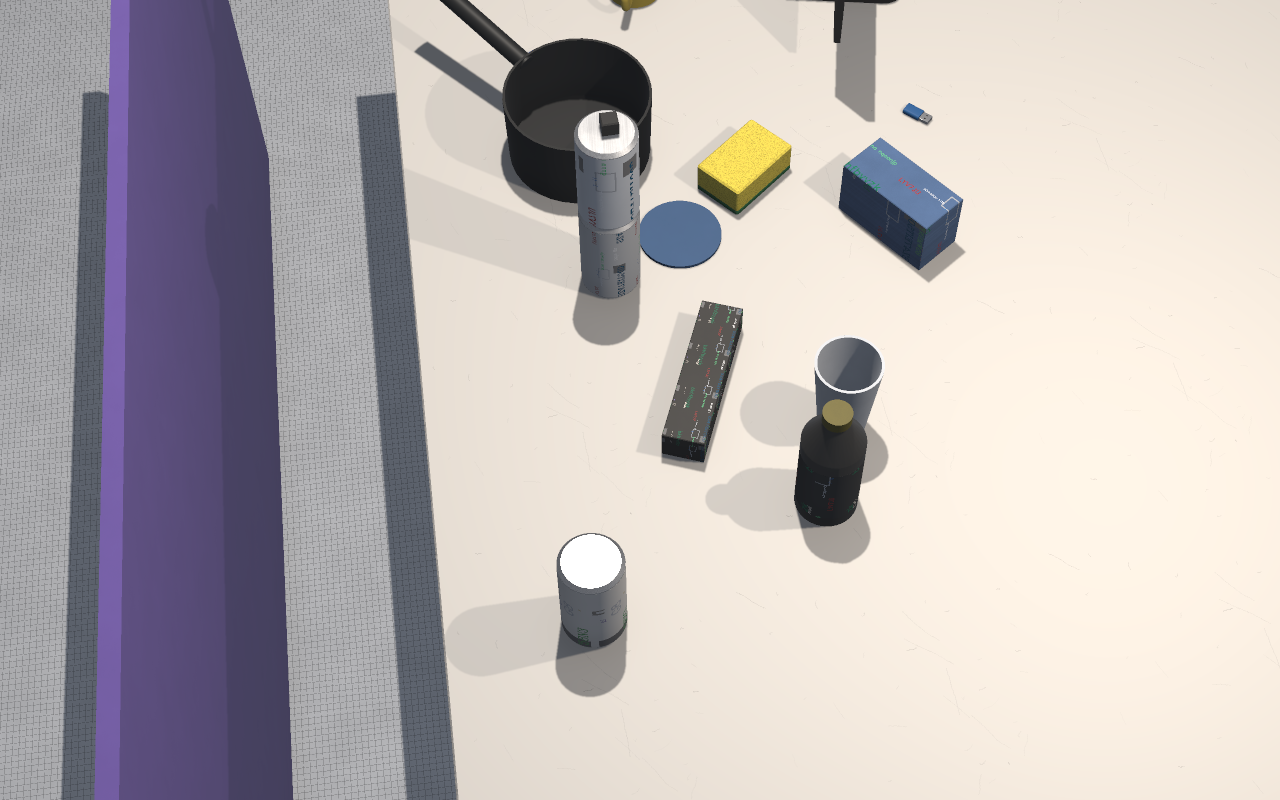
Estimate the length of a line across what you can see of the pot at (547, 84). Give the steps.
True span ≈ 15.4 cm
Opposite edges: (503, 104), (625, 51)
Apparent span = √((625 - 503)² + (104 - 51)²) = 133 px
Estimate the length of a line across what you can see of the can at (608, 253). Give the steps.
True span ≈ 6.4 cm
Opposite edges: (580, 254), (639, 252)
Apparent span = √((639 - 580)² + (254 - 252)²) = 59 px
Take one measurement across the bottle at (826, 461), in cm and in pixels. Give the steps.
True span ≈ 6.5 cm
Opposite edges: (798, 458), (863, 467)
Apparent span = √((863 - 798)² + (467 - 458)²) = 66 px
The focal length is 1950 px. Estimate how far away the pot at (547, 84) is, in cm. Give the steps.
Depth = focal length · true span / apparent span = 1950 · 15.4 / 133 = 225.8 cm
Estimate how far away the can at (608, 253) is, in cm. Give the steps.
Depth = focal length · true span / apparent span = 1950 · 6.4 / 59 = 211.5 cm
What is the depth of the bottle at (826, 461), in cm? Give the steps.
Depth = focal length · true span / apparent span = 1950 · 6.5 / 66 = 192.0 cm
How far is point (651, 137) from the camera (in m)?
2.299
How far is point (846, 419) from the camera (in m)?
1.886
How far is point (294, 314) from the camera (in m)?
3.094
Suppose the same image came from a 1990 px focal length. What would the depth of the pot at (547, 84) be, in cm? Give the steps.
Depth = focal length · true span / apparent span = 1990 · 15.4 / 133 = 230.4 cm
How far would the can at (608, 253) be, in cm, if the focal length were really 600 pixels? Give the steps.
Depth = focal length · true span / apparent span = 600 · 6.4 / 59 = 65.1 cm
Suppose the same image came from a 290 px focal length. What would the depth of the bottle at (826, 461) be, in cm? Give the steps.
Depth = focal length · true span / apparent span = 290 · 6.5 / 66 = 28.6 cm
